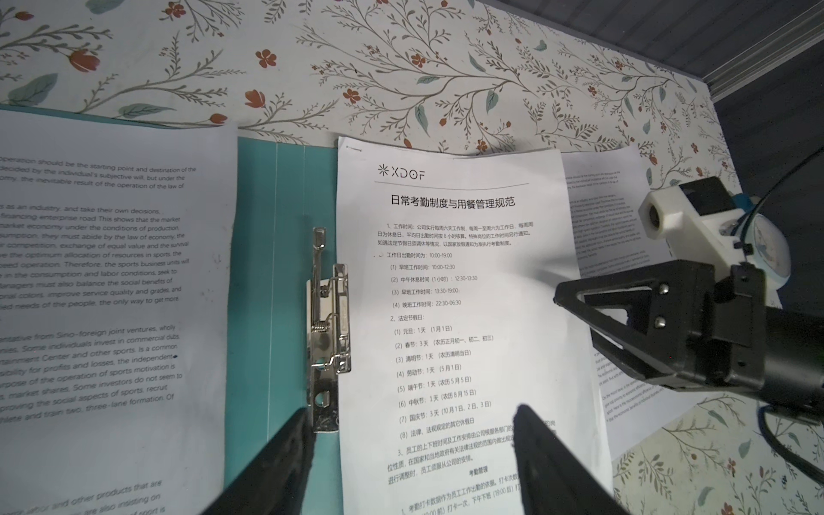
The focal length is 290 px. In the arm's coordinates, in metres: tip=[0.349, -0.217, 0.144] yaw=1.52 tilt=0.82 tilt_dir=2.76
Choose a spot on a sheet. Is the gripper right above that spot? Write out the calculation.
Sheet: at (118, 199)
Going straight down, the gripper lands at: (351, 385)
Error right in the image ≈ -0.158 m
Error up in the image ≈ 0.111 m
Image right, in the arm's axes = (cos(yaw), sin(yaw)) = (cos(1.52), sin(1.52)) = (0.051, 0.999)
Image up, in the arm's axes = (-sin(yaw), cos(yaw)) = (-0.999, 0.051)
Move = error right · image right + error up · image up = -0.158 · (0.051, 0.999) + 0.111 · (-0.999, 0.051) = (-0.119, -0.152) m
Target = tip + move = (0.349, -0.217) + (-0.119, -0.152) = (0.230, -0.369) m
Distance to move = √((-0.119)² + (-0.152)²) = 0.193 m
Lined up (within 0.02 m)? 0.193 ≥ 0.02, so no
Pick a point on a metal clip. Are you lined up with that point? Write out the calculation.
Metal clip: at (327, 292)
Going straight down, the gripper lands at: (351, 385)
Error right in the image ≈ -0.022 m
Error up in the image ≈ 0.061 m
Image right, in the arm's axes = (cos(yaw), sin(yaw)) = (cos(1.52), sin(1.52)) = (0.051, 0.999)
Image up, in the arm's axes = (-sin(yaw), cos(yaw)) = (-0.999, 0.051)
Move = error right · image right + error up · image up = -0.022 · (0.051, 0.999) + 0.061 · (-0.999, 0.051) = (-0.062, -0.019) m
Target = tip + move = (0.349, -0.217) + (-0.062, -0.019) = (0.287, -0.236) m
Distance to move = √((-0.062)² + (-0.019)²) = 0.065 m
Lined up (within 0.02 m)? 0.065 ≥ 0.02, so no
